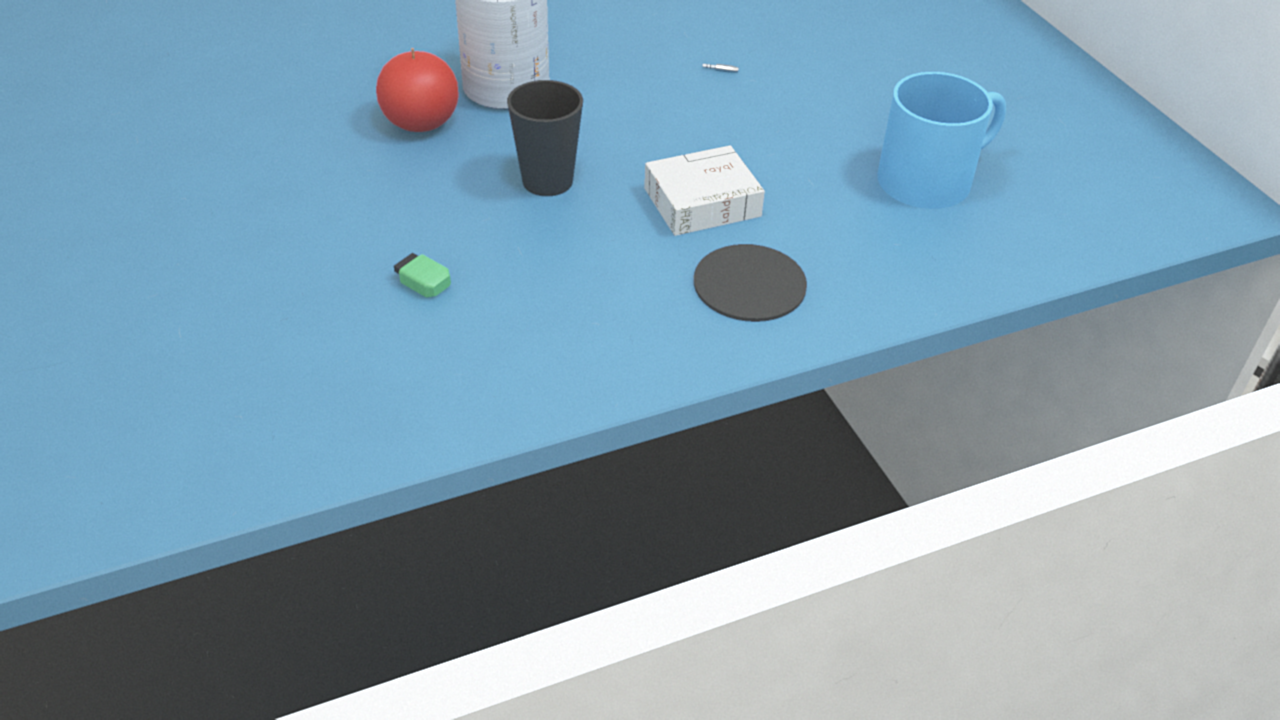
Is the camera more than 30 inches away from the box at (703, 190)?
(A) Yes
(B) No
(A) Yes
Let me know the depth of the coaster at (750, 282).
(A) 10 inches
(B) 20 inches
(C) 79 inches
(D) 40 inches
(D) 40 inches
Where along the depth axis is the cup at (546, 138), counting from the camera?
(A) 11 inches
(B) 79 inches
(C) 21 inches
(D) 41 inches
(D) 41 inches
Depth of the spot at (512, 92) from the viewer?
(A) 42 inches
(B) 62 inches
(A) 42 inches
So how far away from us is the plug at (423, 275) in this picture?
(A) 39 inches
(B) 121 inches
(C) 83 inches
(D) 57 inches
(A) 39 inches
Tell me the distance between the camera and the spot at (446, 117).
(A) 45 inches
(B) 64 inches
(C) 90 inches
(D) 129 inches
(A) 45 inches
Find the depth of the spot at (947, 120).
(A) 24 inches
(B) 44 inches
(B) 44 inches
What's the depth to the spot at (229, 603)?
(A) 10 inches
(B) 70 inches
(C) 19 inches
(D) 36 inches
(B) 70 inches
